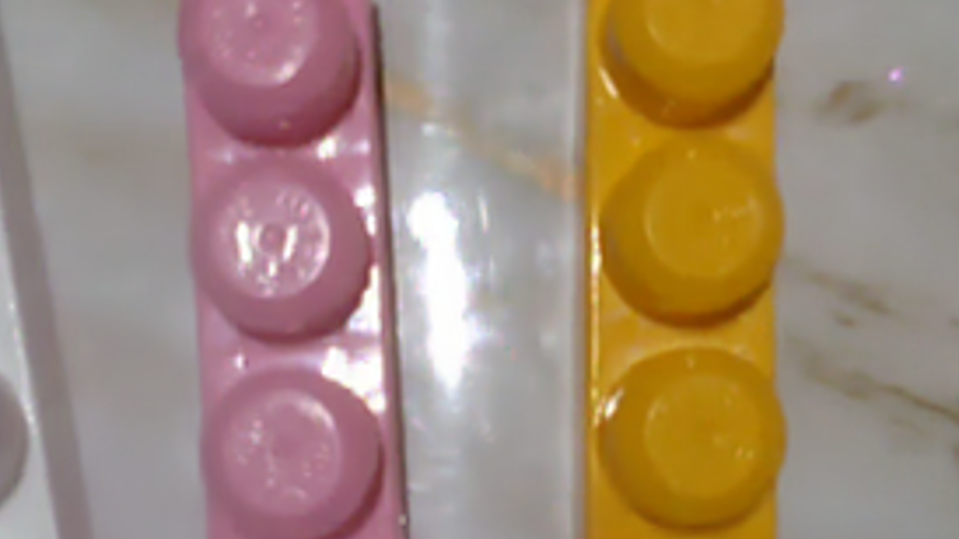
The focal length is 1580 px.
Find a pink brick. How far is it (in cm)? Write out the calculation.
Position in the image: (278, 19)
Edge pixels: (202, 360), (395, 349)
Span in pixels = √((395 − 202)² + (360 − 349)²) = 193 px
Actual span ≈ 3.1 cm
Distance from the camera = focal length × actual span / span in pixels = 1580 × 3.1 / 193 = 25.4 cm
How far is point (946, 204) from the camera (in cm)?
27.8
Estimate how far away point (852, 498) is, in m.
0.28
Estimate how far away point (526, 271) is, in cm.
27.7
